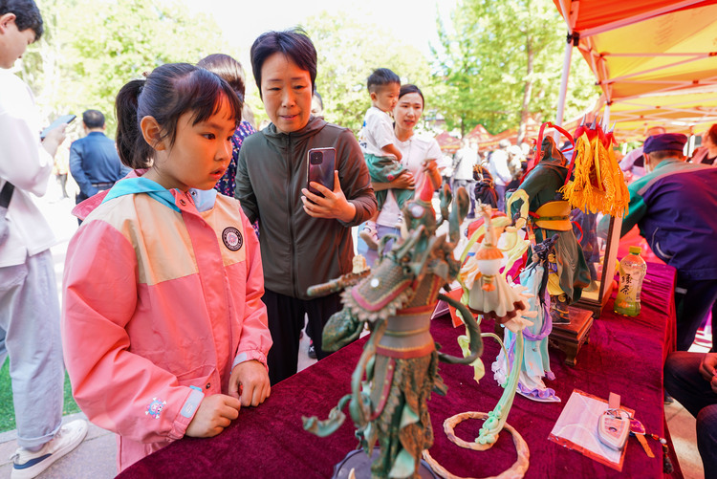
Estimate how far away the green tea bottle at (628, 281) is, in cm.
184.3
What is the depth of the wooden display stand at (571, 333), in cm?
138.5
